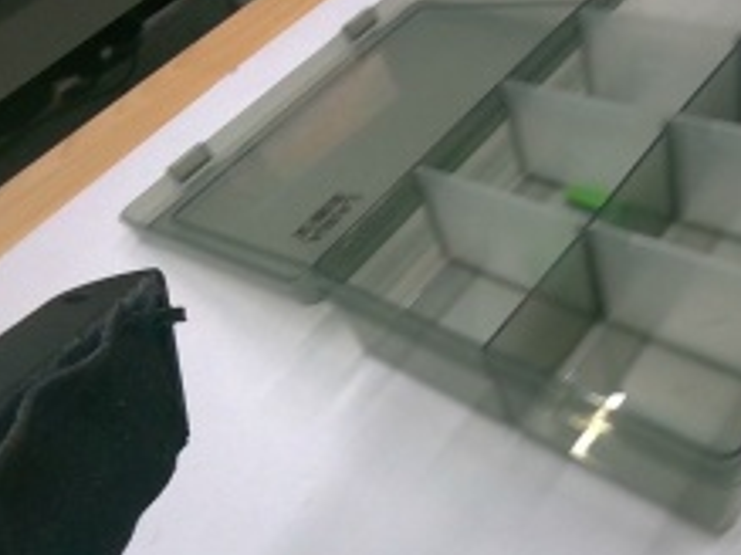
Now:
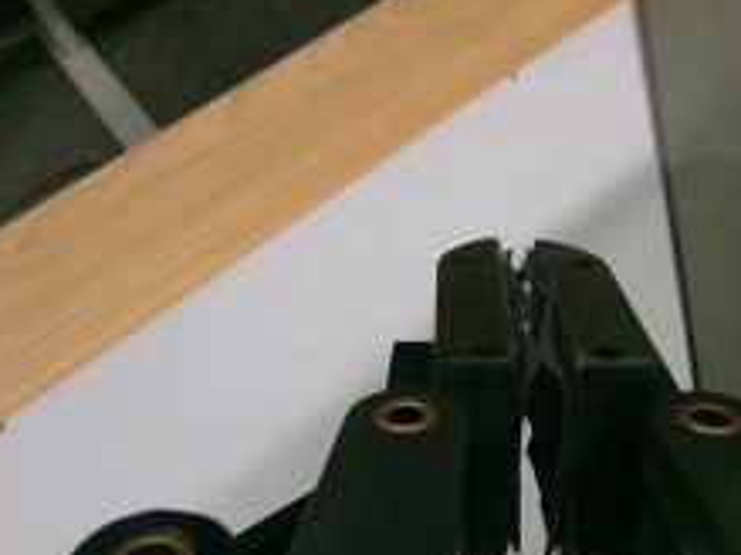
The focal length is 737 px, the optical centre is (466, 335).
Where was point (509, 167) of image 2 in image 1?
[229, 117]
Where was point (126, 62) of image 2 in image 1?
hidden
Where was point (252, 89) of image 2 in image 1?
[78, 134]
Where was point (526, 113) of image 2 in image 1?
[242, 87]
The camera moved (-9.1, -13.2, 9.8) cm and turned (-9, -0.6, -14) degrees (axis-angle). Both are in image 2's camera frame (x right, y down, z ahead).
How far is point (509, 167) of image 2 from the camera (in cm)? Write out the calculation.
Same point in image 1: (229, 117)
Lens distortion: small
With the camera's turn undone = (229, 117) rotated by (9, 0.6, 14) degrees = (300, -69)
Disparity in y = -69 - 167 = -236 px
Pixels from centre = -69 - 335 = -404 px
Depth = (focal length × move down - pixels from centre × move ahead) / disparity = (737 × (-13.2) - (-404) × 9.8) / (-236) = (-9728.4 - (-3959.2)) / (-236) = -5769.2 / (-236) = 24.4 cm
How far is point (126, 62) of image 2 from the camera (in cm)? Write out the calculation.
Same point in image 1: hidden, so can't triangulate
Depth by eye ≈ 143.0 cm
